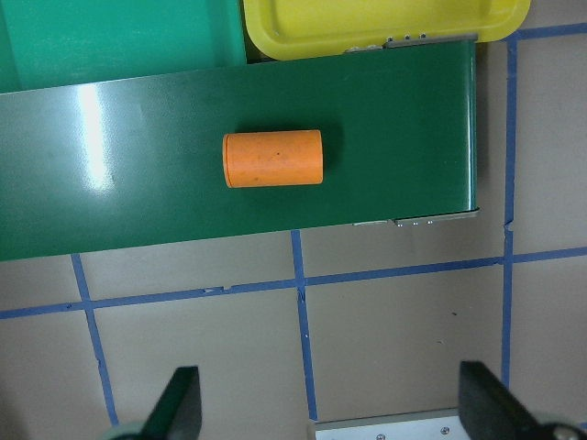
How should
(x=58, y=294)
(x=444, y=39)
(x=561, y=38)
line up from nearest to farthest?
(x=444, y=39) < (x=561, y=38) < (x=58, y=294)

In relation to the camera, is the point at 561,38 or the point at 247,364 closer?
the point at 561,38

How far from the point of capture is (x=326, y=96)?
370 millimetres

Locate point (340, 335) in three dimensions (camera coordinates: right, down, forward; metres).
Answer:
(0.054, 0.136, 0.505)

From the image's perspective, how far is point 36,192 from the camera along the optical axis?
38.7 centimetres

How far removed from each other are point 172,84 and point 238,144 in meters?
0.082

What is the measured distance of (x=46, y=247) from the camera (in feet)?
1.300

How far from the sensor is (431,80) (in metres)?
0.368

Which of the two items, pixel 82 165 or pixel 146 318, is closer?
pixel 82 165

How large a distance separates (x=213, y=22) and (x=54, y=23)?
0.510 ft

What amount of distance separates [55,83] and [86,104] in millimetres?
93

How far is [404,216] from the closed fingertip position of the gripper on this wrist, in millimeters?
258

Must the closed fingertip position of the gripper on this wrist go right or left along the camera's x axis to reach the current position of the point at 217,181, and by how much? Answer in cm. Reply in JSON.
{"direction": "left", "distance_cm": 8.2}

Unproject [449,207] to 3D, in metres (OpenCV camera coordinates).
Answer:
(0.142, -0.011, 0.394)

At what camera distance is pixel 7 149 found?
14.88 inches

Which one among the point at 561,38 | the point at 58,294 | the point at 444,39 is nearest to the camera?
the point at 444,39

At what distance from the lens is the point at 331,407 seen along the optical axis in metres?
0.529

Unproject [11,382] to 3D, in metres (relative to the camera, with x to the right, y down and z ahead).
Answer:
(-0.344, 0.197, 0.513)

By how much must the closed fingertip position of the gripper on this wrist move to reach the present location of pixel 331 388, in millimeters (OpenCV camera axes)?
(33, 148, 362)

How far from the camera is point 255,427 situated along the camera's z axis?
0.534m

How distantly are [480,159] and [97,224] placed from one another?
0.390 meters

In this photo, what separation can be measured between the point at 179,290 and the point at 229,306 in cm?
6.0

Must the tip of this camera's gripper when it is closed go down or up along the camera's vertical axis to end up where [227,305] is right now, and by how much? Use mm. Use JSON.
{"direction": "down", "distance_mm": 41}

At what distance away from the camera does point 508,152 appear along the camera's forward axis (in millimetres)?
455

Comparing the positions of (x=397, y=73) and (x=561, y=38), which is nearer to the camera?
(x=397, y=73)

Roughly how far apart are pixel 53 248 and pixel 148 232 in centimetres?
9.1

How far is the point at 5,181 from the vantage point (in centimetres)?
38.5
